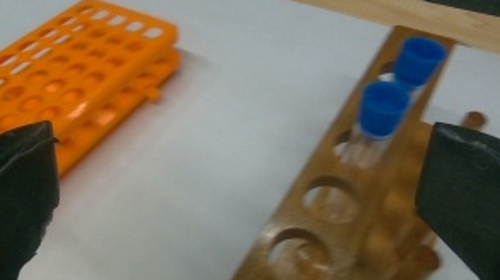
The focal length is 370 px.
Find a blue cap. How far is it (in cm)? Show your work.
Pixel: (385, 97)
Opposite edges: (367, 134), (392, 84)
Size in pixels = √((392 - 367)² + (134 - 84)²) = 56 px
True size ≈ 2.1 cm
Distance from the camera = focal length · true size / size in pixels = 370 · 2.1 / 56 = 13.9 cm
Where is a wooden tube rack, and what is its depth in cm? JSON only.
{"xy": [335, 263], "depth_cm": 13.4}
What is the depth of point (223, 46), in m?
0.372
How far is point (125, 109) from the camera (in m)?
0.300
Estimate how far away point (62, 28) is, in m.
0.341
